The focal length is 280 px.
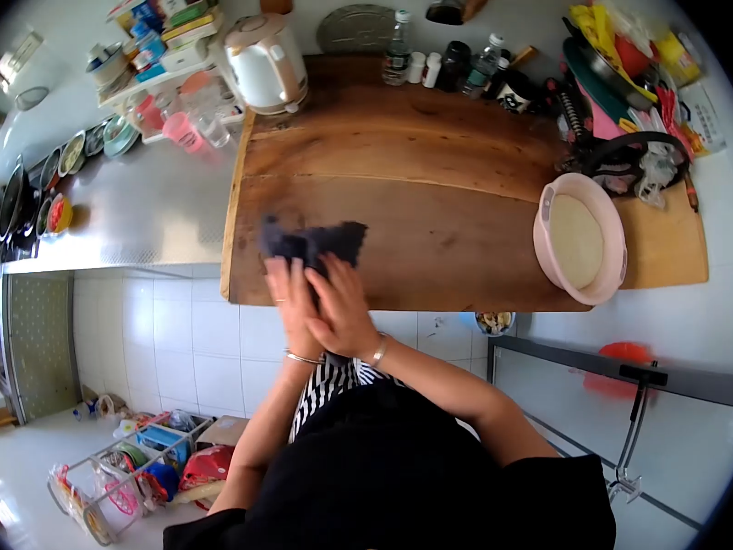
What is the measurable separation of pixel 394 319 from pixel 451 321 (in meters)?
0.500

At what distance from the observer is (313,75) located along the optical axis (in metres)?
0.604

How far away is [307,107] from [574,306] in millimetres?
862

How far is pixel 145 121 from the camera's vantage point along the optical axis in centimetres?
55.4

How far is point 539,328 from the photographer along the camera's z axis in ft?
3.641

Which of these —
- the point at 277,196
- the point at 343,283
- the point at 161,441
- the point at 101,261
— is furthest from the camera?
the point at 101,261

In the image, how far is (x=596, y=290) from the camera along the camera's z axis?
53.1 cm

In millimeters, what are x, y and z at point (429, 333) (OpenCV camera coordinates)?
(310, 283, 1335)

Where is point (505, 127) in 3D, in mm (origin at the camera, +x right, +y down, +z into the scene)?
(379, -396, 616)

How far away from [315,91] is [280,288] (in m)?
0.538

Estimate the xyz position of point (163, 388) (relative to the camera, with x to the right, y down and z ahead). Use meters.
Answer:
(-1.158, 0.653, 1.210)

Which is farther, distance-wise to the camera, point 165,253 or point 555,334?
point 165,253

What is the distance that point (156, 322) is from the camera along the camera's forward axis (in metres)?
1.230

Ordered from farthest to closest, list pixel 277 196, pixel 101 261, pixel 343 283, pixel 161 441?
1. pixel 101 261
2. pixel 161 441
3. pixel 277 196
4. pixel 343 283

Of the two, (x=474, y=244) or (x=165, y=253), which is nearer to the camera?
(x=474, y=244)

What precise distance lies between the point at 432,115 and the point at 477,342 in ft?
3.755

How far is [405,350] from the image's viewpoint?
1.294 feet

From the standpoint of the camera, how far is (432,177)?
23.08 inches

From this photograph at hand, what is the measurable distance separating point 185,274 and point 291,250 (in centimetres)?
125.1

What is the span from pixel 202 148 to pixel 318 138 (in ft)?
1.140

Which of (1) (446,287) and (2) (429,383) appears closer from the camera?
(2) (429,383)

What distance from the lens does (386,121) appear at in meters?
0.600

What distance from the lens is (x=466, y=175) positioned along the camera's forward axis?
1.952 ft
